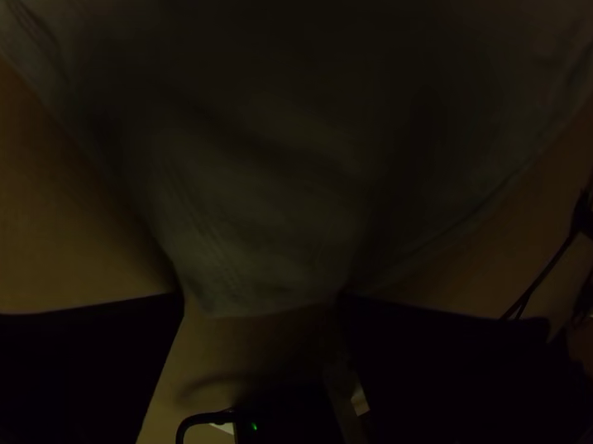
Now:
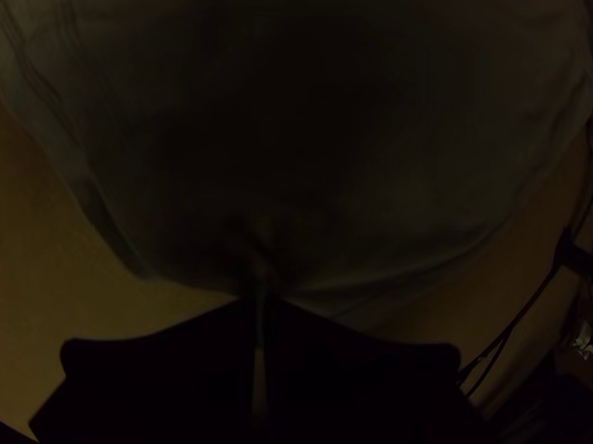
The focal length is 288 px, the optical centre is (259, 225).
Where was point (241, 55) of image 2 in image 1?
out of view
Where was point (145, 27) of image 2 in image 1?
out of view
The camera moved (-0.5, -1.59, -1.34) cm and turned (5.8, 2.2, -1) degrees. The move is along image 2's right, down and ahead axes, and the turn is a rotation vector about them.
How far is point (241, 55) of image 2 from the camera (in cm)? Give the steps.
Same point in image 1: out of view, so can't triangulate
Depth ≈ 7.6 cm
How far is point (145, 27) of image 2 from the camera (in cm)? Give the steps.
Same point in image 1: out of view, so can't triangulate
Depth ≈ 6.6 cm
